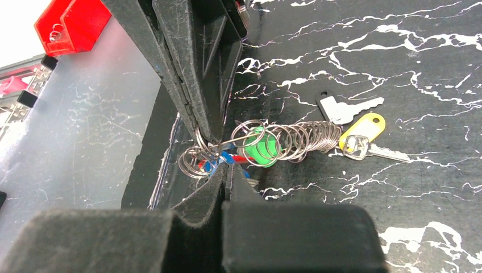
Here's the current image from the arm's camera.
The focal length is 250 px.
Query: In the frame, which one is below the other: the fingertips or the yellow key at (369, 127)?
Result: The fingertips appear below the yellow key at (369, 127) in the frame.
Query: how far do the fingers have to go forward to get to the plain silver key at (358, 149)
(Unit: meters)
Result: 0.055 m ahead.
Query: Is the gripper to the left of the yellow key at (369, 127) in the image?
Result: Yep.
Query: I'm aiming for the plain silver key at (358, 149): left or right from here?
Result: My answer: right.
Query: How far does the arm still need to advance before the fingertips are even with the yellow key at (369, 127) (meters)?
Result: Estimated 0.073 m.
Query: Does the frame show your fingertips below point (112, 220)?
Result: Nope.
